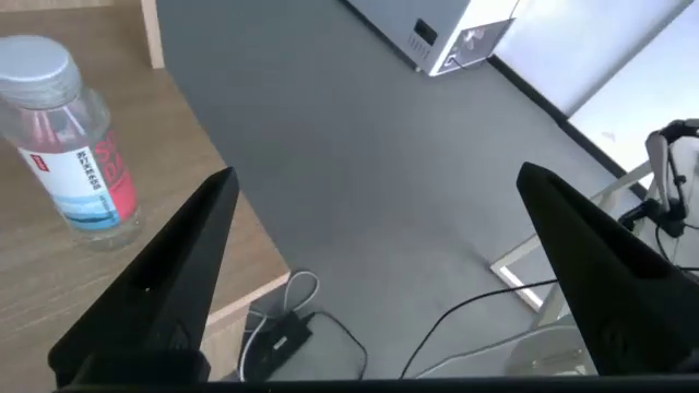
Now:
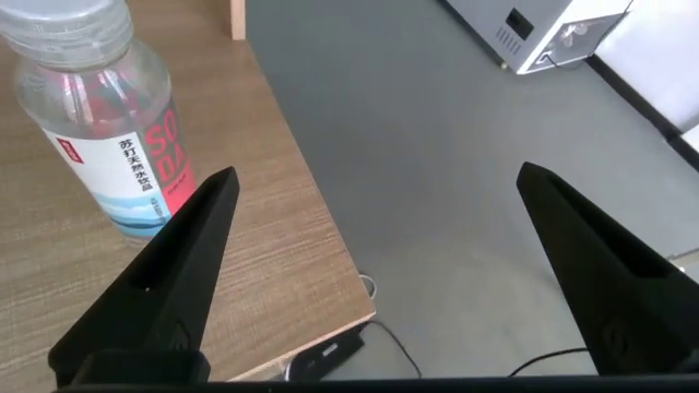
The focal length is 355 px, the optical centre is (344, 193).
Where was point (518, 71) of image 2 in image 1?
[430, 73]
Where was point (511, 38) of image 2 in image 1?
[420, 45]
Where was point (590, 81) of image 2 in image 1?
[492, 77]
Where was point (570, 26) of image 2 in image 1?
[469, 32]
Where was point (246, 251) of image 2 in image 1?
hidden
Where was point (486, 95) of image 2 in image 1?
[404, 97]
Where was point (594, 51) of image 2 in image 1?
[492, 53]
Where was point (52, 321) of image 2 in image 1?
[19, 308]
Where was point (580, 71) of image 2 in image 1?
[482, 69]
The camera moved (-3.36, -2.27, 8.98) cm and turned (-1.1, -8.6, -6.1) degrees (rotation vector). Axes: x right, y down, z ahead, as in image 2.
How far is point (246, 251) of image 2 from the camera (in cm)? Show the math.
In image 1: hidden, so can't triangulate
Depth ≈ 27.8 cm
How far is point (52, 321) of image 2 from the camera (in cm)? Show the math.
In image 1: (19, 308)
Lens distortion: small
Without the rotation = (19, 308) rotated by (1.1, 8.6, 6.1) degrees = (98, 260)
Disparity in y = 260 − 321 = -61 px
Pixels from centre = 260 − 193 = 67 px
Depth = (focal length × move down − pixels from centre × move ahead) / disparity = (355 × (-2.27) − 67 × 8.98) / (-61) = (-805.85 − 601.66) / (-61) = -1407.51 / (-61) = 23.1 cm
